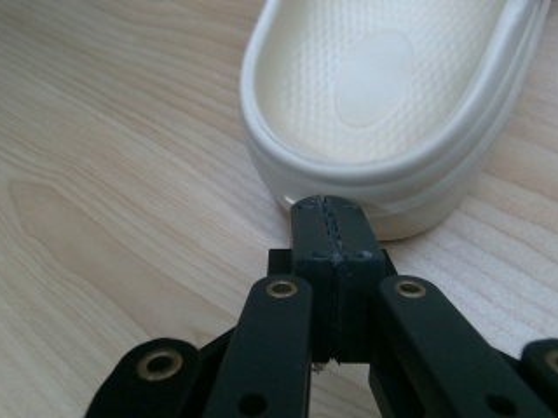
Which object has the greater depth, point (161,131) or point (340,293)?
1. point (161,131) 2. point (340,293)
1
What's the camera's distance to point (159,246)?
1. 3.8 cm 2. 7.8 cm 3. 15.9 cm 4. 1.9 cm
3
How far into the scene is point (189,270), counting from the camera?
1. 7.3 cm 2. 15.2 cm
2
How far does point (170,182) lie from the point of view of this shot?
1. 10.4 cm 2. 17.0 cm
2
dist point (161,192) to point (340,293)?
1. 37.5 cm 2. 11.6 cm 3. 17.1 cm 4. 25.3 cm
2
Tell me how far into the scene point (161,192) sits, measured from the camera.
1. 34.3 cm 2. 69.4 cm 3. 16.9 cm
3
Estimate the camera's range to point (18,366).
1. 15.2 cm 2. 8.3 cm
1
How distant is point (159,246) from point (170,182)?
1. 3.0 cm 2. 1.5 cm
1
